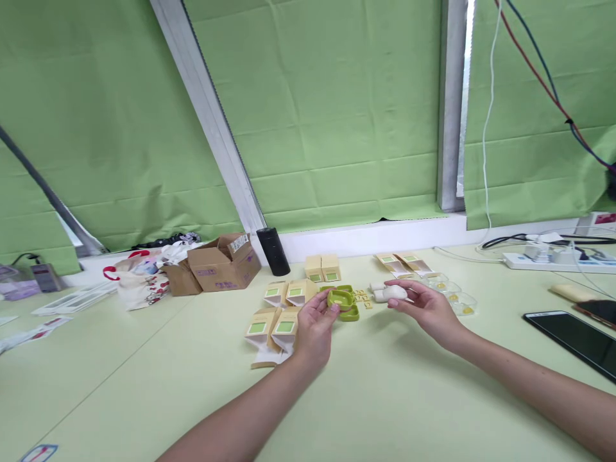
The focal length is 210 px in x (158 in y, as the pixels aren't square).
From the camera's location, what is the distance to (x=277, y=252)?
0.696 m

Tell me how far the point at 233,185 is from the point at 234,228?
24.9cm

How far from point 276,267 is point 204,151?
0.593m

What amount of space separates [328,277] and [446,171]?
635mm

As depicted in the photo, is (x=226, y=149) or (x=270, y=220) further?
(x=270, y=220)

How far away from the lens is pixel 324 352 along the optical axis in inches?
12.56

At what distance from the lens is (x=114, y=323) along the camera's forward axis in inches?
24.33

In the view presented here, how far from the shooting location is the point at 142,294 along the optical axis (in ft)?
2.274

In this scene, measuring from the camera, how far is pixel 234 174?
0.746 meters

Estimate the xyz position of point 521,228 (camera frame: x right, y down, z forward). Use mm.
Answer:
(766, -13, 705)

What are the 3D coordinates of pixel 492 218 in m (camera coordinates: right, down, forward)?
(0.651, -0.057, 0.696)

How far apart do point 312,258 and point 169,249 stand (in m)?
0.501

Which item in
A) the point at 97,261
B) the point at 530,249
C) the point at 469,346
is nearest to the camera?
the point at 469,346

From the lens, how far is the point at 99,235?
3.284 ft

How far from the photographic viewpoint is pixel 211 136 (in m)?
0.695

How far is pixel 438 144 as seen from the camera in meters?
0.679

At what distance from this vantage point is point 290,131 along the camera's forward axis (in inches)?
26.64

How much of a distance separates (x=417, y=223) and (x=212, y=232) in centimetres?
84.7

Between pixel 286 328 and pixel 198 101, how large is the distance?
2.857 feet

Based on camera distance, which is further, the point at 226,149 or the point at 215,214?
the point at 215,214

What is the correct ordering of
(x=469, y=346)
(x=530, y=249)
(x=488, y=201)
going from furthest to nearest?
(x=488, y=201), (x=530, y=249), (x=469, y=346)

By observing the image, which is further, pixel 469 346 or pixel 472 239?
pixel 472 239

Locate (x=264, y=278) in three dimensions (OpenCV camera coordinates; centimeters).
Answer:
(-15.4, 22.6, 73.8)
